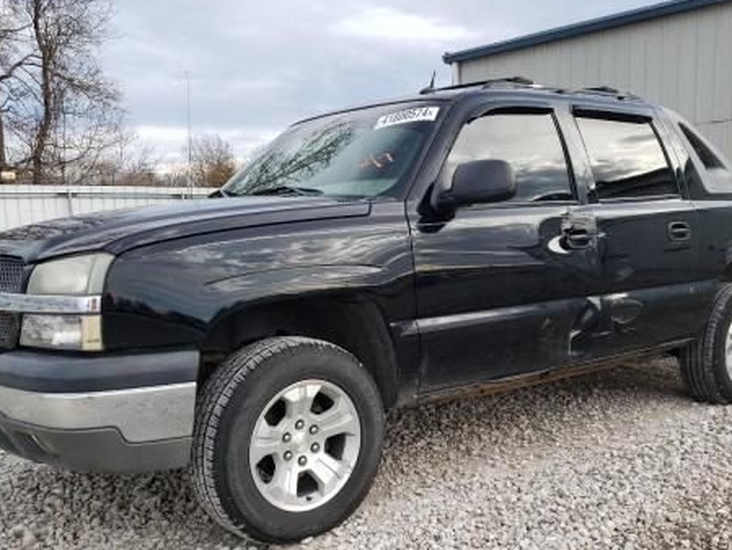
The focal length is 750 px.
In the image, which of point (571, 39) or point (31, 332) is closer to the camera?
point (31, 332)

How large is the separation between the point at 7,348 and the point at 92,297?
1.47ft

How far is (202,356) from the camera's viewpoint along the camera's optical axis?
9.73 feet

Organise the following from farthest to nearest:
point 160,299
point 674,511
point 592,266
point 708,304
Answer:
point 708,304, point 592,266, point 674,511, point 160,299

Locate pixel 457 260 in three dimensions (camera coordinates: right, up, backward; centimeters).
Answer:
(39, 6, -325)

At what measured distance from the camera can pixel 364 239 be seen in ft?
9.90

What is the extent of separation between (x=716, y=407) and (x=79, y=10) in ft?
78.3

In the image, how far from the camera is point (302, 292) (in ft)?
9.36

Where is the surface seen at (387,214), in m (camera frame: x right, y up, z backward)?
(0.09, 0.25, -3.11)

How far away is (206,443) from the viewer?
263cm

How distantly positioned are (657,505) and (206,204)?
91.2 inches

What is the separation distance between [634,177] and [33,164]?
2297 centimetres

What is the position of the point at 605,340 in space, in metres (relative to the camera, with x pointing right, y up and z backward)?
(1.24, -0.34, -3.88)

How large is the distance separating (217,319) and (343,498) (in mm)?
876

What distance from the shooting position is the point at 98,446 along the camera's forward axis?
8.21 feet

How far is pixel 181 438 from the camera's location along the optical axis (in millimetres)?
2597

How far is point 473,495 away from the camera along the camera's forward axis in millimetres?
3302

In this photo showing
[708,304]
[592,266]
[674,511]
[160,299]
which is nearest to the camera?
[160,299]

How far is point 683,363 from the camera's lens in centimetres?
459

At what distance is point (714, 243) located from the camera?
4.48 metres

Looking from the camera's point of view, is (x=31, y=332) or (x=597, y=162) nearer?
(x=31, y=332)

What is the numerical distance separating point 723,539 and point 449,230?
1.62 m

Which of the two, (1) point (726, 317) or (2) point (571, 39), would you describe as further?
(2) point (571, 39)
